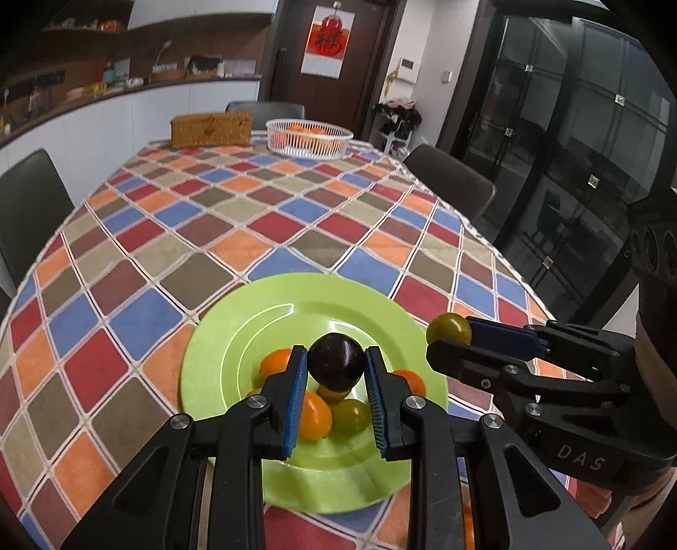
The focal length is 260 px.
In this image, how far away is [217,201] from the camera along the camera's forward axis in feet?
1.29

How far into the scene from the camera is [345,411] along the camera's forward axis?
0.553 feet

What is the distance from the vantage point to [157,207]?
1.155 ft

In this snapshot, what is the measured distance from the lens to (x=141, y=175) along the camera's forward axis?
0.45m

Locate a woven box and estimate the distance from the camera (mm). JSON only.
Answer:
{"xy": [210, 129], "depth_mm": 596}

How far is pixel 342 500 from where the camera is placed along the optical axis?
12.6 centimetres

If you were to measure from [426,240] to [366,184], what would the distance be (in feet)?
0.77

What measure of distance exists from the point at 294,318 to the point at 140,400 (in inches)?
6.41

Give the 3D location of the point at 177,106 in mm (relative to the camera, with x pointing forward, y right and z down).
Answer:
(1154, -1038, -1183)

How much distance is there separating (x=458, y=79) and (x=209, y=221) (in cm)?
191.8

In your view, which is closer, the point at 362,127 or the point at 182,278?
the point at 182,278

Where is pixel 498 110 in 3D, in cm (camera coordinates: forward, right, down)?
(114.0, 104.7, -114.2)

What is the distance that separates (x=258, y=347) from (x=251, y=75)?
1961 mm

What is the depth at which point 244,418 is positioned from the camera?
6.9 centimetres

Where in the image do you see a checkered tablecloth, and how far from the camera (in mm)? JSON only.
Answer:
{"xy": [236, 220], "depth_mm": 360}

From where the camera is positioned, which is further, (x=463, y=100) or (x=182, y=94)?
(x=463, y=100)

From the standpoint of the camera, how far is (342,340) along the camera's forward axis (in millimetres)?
117

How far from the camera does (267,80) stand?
4.805 ft

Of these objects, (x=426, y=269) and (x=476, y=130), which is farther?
(x=476, y=130)
